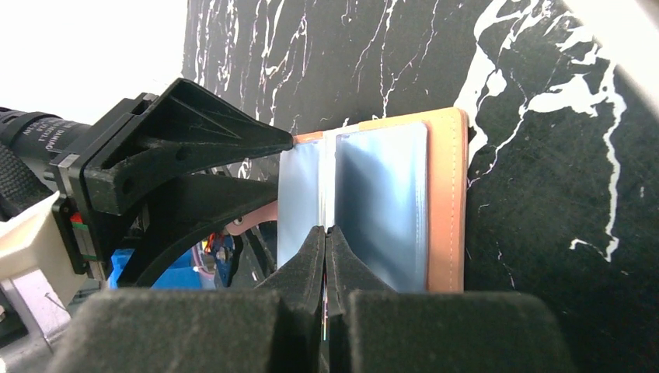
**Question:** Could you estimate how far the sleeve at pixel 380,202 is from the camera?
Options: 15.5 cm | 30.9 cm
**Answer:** 15.5 cm

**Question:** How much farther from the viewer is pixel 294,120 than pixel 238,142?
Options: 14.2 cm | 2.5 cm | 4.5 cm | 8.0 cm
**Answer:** 4.5 cm

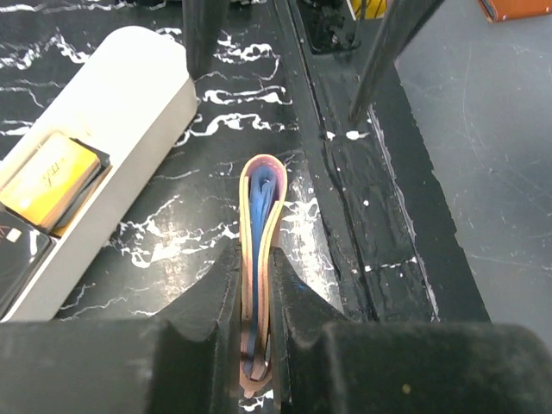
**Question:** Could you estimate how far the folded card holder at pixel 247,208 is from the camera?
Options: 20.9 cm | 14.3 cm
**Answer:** 14.3 cm

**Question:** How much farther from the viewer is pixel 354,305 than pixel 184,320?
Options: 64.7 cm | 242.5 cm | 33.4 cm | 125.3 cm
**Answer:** 33.4 cm

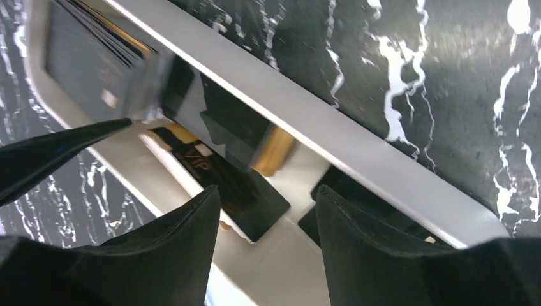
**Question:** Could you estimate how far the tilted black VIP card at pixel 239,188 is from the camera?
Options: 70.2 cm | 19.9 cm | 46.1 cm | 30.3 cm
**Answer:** 19.9 cm

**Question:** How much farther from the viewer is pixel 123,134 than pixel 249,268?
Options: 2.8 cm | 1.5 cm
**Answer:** 2.8 cm

